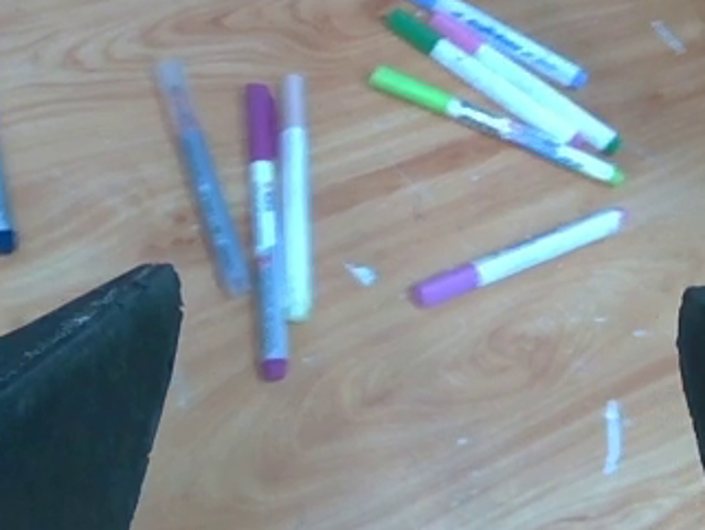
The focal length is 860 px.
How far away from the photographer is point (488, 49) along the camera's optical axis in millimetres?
450

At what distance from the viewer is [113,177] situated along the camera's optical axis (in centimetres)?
39.0

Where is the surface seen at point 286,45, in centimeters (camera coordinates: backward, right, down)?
(-43.6, -3.3, -11.3)

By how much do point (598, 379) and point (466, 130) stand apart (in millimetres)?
141

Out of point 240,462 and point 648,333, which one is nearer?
point 240,462

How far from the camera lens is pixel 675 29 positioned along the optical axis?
0.501m

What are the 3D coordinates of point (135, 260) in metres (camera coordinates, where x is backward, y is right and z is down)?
(-0.379, -0.093, -0.003)

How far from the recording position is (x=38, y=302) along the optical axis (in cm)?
36.5

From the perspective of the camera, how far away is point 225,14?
43.4 cm

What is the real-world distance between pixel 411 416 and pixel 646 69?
25.4cm

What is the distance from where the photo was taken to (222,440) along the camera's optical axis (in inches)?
14.19

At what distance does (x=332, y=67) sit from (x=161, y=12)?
0.089m

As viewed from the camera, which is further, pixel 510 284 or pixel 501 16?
pixel 501 16

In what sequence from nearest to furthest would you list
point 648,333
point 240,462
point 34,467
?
point 34,467
point 240,462
point 648,333

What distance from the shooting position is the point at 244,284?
1.247 ft

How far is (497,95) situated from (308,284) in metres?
0.149

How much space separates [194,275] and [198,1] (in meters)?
0.148

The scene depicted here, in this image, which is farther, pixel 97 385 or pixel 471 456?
pixel 471 456

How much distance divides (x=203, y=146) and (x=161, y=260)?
0.181ft

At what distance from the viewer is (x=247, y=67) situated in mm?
425

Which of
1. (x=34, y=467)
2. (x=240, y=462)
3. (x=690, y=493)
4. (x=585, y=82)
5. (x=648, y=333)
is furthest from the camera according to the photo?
(x=585, y=82)

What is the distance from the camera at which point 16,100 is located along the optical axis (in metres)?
0.394

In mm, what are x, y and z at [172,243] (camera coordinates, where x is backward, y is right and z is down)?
(-386, -78, -10)
